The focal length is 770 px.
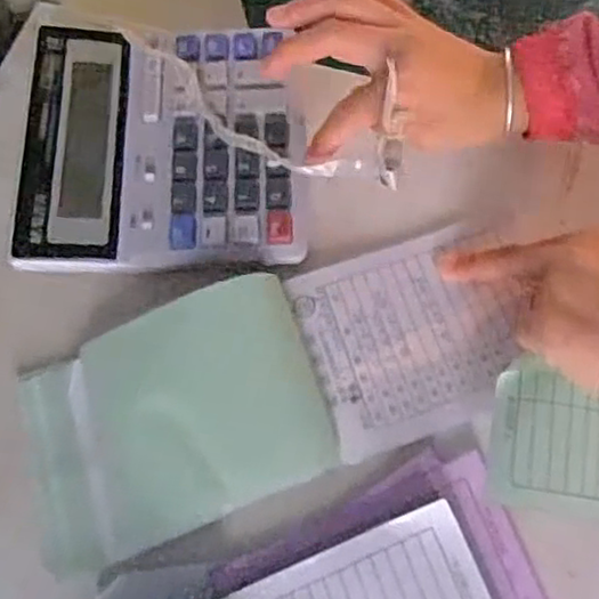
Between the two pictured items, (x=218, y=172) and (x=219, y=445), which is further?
(x=218, y=172)

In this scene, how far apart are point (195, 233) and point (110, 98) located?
109mm

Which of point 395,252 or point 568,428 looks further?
point 395,252

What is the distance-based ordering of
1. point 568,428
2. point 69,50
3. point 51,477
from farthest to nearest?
1. point 69,50
2. point 51,477
3. point 568,428

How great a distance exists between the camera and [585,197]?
0.45m

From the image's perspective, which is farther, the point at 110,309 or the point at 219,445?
the point at 110,309

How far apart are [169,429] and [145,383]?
1.09 inches

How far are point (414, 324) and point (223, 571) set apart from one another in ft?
0.52

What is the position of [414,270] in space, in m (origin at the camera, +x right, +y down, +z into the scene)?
(0.066, -0.017, 0.435)

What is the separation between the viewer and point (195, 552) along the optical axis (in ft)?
1.34

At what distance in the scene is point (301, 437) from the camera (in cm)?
40.1

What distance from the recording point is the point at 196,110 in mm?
444

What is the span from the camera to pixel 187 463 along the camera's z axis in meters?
0.39

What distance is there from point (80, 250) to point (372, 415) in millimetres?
184

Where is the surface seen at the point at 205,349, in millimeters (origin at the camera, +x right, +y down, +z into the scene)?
(-48, 25, 410)

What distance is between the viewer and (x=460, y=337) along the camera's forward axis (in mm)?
421

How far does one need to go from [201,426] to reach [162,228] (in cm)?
11.3

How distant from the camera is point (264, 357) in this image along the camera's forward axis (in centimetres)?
41.3

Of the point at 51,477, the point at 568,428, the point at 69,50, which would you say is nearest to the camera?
the point at 568,428

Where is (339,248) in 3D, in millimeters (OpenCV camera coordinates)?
(23, -30, 436)

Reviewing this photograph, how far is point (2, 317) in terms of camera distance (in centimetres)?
43.7

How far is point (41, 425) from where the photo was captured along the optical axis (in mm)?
432

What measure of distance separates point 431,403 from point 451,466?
33mm
